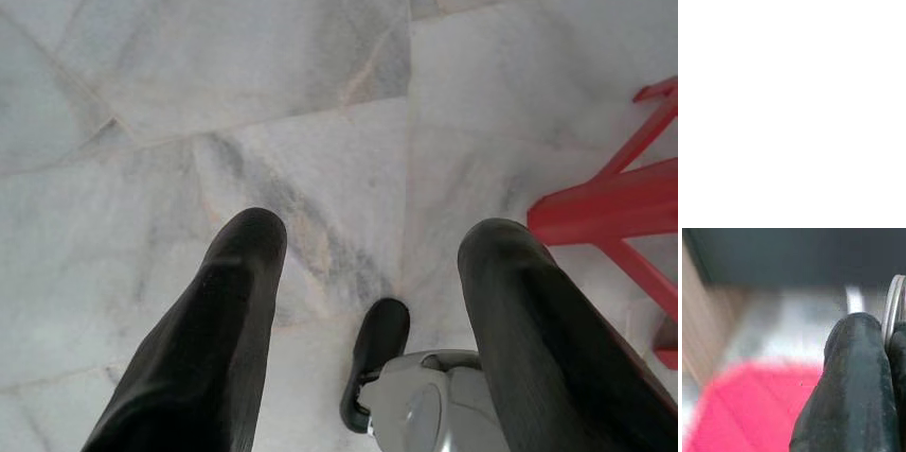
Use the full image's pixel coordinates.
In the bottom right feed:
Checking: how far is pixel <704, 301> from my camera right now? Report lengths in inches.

39 in

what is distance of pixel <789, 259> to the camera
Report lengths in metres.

0.88 m

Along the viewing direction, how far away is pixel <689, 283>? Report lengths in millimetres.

927 mm

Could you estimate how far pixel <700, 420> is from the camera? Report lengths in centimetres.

44 cm

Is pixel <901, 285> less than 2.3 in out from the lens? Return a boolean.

False

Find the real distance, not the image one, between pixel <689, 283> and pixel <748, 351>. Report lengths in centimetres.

28 cm

